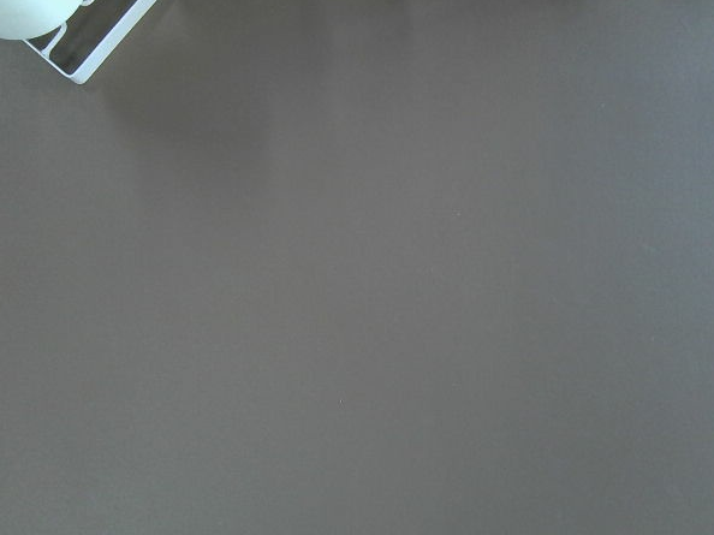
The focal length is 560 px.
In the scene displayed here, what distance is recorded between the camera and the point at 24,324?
0.383 metres

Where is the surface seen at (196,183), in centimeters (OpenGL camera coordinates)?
(-11.0, 5.8, -38.4)

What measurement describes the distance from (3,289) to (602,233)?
41.2 cm

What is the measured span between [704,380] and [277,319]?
29.7 centimetres

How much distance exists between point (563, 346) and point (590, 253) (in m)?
0.067

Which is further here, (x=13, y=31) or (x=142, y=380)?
(x=142, y=380)

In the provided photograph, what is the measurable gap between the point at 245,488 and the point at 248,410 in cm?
5.3

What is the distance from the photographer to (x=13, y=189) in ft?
1.263

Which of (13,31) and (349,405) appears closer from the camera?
(13,31)

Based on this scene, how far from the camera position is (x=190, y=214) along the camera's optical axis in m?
0.384

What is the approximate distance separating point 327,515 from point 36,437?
20.5 centimetres

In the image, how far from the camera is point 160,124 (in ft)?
1.264

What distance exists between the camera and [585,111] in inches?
15.06

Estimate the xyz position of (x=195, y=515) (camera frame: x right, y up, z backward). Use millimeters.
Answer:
(-110, -168, -380)

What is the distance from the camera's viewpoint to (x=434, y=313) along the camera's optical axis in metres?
0.381

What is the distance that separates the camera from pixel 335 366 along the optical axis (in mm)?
381

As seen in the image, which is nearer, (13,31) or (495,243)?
(13,31)

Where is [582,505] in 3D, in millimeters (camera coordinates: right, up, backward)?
(154, -162, -377)

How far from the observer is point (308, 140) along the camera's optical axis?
38.4 cm

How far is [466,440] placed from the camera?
1.244 ft

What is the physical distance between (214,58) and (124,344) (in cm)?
20.6
